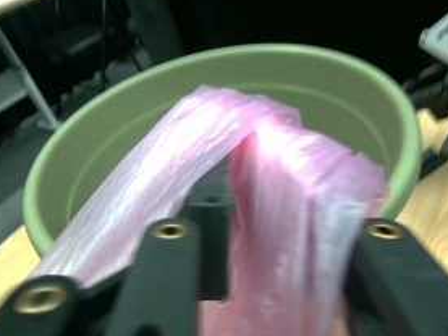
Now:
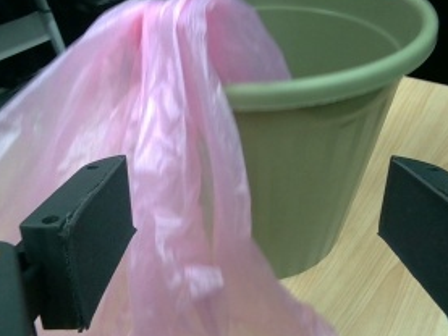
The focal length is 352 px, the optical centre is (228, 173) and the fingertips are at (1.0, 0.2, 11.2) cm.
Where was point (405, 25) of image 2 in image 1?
[387, 119]
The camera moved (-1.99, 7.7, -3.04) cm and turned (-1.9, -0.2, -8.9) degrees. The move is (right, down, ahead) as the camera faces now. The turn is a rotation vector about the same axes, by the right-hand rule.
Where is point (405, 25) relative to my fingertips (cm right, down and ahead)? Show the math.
Match in image 1: (387, 119)
Lens distortion: small
Corrected for the turn = (387, 119) rotated by (1.9, 0.2, 8.9) degrees = (397, 133)
Shift in y = 133 − 25 = 108 px
Pixels from centre = 133 − 173 = -40 px
Depth = (focal length × move down − pixels from centre × move ahead) ÷ shift = (352 × 7.7 − (-40) × (-3.04)) ÷ 108 = (2710.4 − 121.6) ÷ 108 = 2588.8 ÷ 108 = 24.0 cm
Right of the camera ≈ 12.2 cm
Down from the camera ≈ -10.2 cm
Offset = (right, down, depth) − fingertips = (12.2, -10.2, 24.0) − (1.0, 0.2, 11.2) = (11.2, -10.4, 12.8) cm
Would closing now pinch that exact spot? no
